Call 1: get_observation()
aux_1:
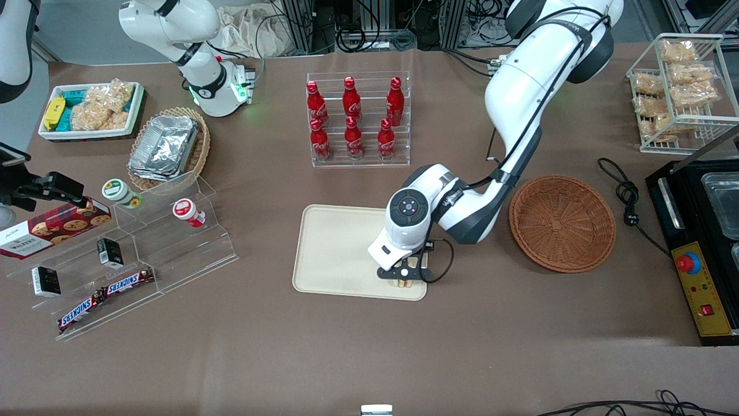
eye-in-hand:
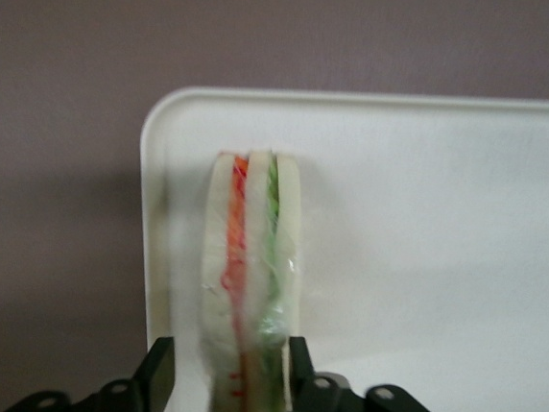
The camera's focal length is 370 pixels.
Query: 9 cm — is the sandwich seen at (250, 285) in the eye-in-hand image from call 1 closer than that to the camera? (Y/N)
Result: N
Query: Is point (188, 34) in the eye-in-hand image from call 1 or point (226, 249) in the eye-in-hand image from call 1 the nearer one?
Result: point (226, 249) in the eye-in-hand image from call 1
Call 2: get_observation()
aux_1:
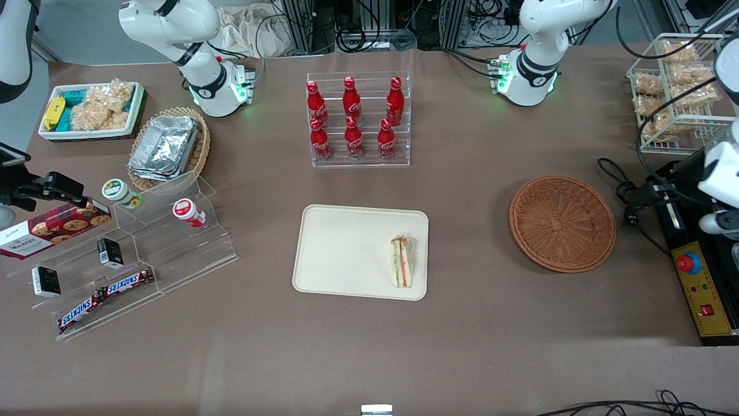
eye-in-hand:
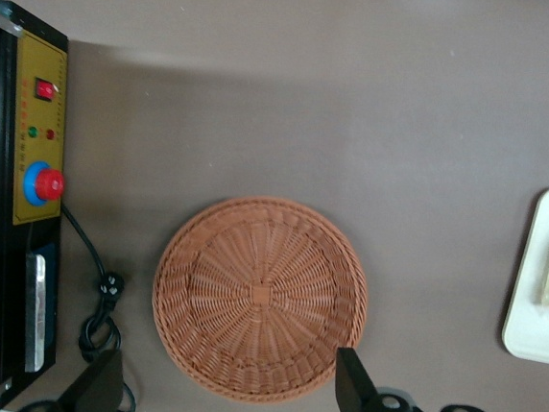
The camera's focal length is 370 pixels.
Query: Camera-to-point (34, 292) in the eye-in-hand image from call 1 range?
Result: roughly 24.9 cm
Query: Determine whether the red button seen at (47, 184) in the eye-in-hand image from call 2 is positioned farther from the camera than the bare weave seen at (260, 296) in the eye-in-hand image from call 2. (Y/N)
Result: N
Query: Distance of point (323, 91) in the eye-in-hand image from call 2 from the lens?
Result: roughly 54.1 cm
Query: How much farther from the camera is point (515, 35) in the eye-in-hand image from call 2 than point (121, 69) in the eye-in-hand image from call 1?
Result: 30.6 cm
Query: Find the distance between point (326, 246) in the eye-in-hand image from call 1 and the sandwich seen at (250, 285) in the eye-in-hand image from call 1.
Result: roughly 9.9 cm
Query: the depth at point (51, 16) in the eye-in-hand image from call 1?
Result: roughly 22.0 cm
